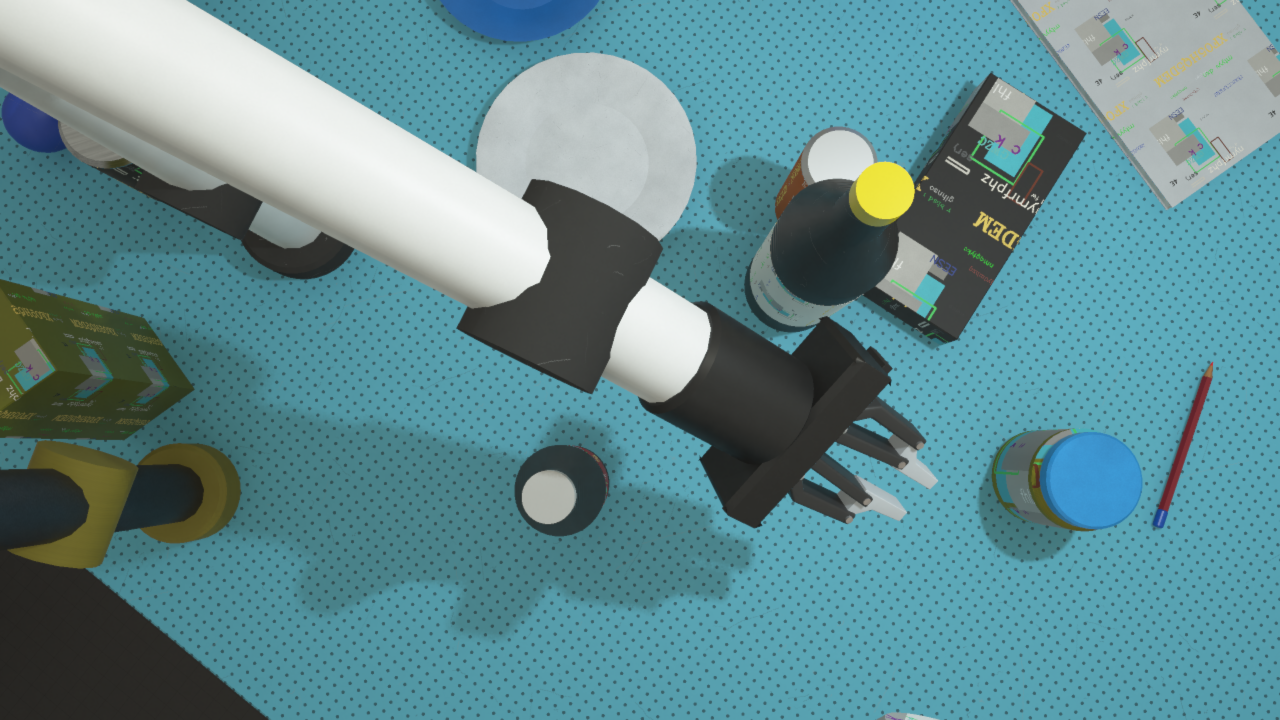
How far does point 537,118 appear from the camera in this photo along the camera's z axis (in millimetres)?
816

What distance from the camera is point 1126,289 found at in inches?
32.04

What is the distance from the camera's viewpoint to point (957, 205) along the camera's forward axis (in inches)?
30.54

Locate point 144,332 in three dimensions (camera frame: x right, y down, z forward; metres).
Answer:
(-0.388, -0.022, 0.781)

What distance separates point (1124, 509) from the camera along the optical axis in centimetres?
69.3

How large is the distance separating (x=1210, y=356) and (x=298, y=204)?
733mm

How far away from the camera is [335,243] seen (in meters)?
0.775

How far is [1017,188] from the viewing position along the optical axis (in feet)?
2.550

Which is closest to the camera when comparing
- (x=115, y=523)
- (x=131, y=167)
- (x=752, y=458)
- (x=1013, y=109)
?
(x=752, y=458)

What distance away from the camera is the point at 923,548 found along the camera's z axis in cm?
79.4

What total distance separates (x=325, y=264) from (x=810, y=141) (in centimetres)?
38.2

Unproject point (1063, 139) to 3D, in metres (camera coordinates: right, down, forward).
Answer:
(0.331, -0.172, 0.781)

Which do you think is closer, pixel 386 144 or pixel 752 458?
pixel 386 144

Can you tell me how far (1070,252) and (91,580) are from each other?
1.587m

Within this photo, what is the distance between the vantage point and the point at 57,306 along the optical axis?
0.668 m

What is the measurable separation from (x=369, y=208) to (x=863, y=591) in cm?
54.8

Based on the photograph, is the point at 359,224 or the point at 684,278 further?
the point at 684,278
